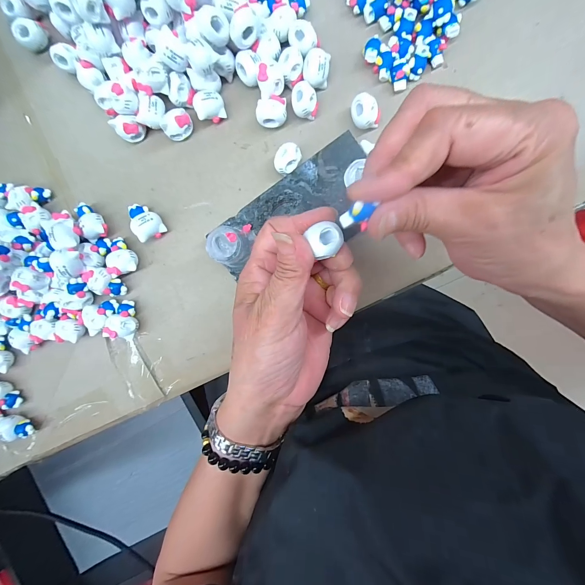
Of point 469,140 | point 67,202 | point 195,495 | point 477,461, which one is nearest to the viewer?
point 469,140

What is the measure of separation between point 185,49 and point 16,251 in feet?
0.717

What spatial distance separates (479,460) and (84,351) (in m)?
0.321

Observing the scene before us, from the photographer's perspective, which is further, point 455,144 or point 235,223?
point 235,223

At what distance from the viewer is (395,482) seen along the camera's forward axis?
5.58 inches

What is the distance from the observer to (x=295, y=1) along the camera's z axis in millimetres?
241

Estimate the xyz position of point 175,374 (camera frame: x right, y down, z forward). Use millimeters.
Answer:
(-114, 80, 279)

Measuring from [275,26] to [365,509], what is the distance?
344 mm

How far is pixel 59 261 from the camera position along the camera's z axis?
0.766ft

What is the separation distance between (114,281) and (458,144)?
27.2 centimetres

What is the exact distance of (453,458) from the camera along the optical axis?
149 millimetres

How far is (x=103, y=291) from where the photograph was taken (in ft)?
0.847

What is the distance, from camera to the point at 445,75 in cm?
24.1

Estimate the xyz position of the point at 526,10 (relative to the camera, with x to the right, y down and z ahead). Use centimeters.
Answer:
(19.3, -23.2, 23.5)

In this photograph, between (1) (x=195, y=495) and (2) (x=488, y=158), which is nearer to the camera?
(2) (x=488, y=158)

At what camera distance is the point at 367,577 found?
130 millimetres

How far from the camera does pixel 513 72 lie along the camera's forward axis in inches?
9.34

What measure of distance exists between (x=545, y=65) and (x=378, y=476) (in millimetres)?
337

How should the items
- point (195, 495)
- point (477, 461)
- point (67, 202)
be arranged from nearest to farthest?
point (477, 461) < point (195, 495) < point (67, 202)

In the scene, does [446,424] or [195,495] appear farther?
[195,495]

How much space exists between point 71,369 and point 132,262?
0.127m

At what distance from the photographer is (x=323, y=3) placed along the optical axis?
248 millimetres

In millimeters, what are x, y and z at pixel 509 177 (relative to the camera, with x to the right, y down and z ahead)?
(91, -49, 120)
